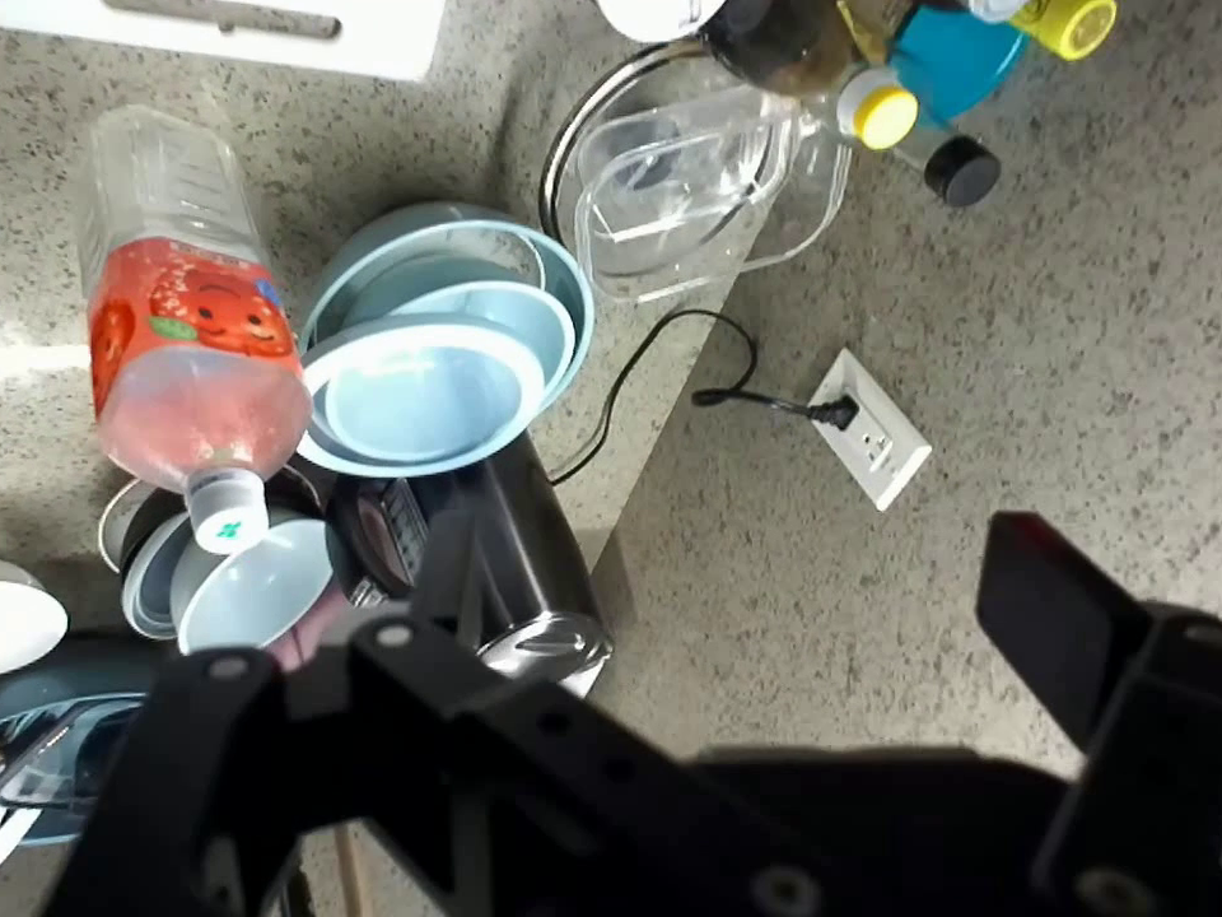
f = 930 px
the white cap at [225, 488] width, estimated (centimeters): 3.1
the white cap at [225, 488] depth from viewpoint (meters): 0.398
